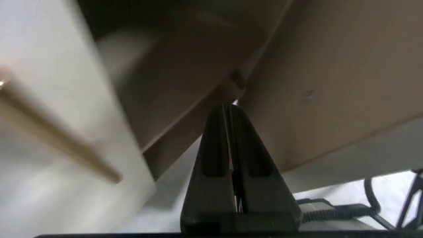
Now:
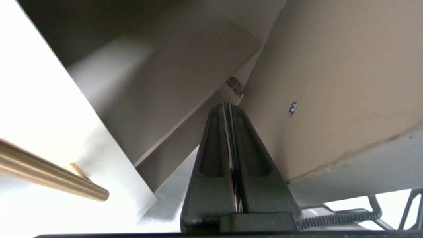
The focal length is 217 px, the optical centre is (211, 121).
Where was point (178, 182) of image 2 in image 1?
[180, 172]
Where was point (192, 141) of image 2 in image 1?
[197, 132]
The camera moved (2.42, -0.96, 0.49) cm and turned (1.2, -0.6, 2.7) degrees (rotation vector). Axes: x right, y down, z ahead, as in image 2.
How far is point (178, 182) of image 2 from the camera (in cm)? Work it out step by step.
Match in image 1: (180, 172)
Lens distortion: small
With the camera's turn undone = (180, 172) rotated by (-1.2, 0.6, -2.7) degrees = (185, 178)
Parallax in x = 185 - 178 = 7 px, too small to triangulate
Depth ≈ 72.7 cm
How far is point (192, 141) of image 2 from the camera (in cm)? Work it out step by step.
Match in image 1: (197, 132)
Lens distortion: small
With the camera's turn undone = (197, 132) rotated by (-1.2, 0.6, -2.7) degrees = (200, 137)
Parallax in x = 200 - 192 = 8 px, too small to triangulate
Depth ≈ 71.9 cm
